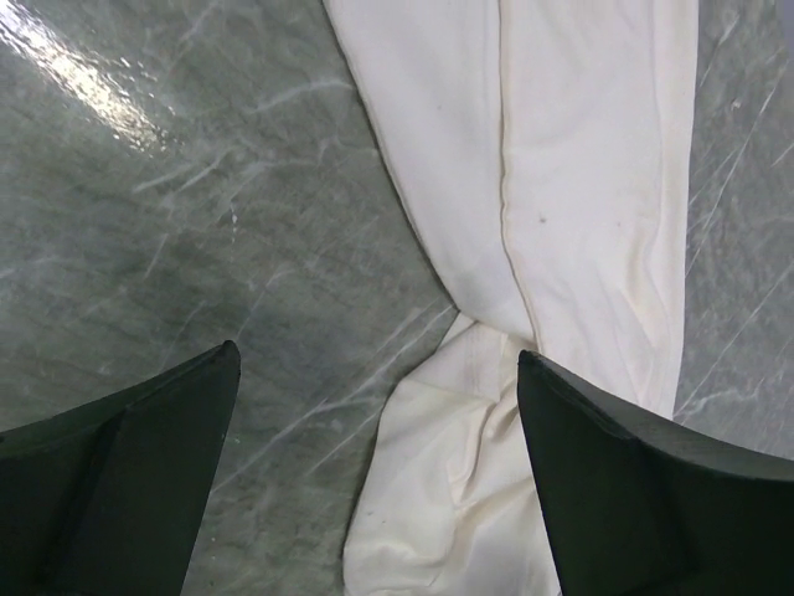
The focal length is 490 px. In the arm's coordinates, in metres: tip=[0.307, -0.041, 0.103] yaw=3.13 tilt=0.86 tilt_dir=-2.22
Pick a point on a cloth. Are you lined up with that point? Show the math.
Cloth: at (530, 118)
Where the gripper would land if lowered straight down: (268, 300)
Gap right in the picture ≈ 0.160 m
Gap up in the picture ≈ 0.093 m
Picture right, in the arm's axes = (cos(yaw), sin(yaw)) = (cos(3.13), sin(3.13)) = (-1.000, 0.012)
Picture up, in the arm's axes = (-sin(yaw), cos(yaw)) = (-0.012, -1.000)
Move = gap right * picture right + gap up * picture up = 0.160 * (-1.000, 0.012) + 0.093 * (-0.012, -1.000) = (-0.161, -0.091) m
Target = tip + move = (0.307, -0.041) + (-0.161, -0.091) = (0.146, -0.132) m
Distance to move = sqrt((-0.161)^2 + (-0.091)^2) = 0.185 m
Lined up (within 0.02 m)? 0.185 >= 0.02, so no
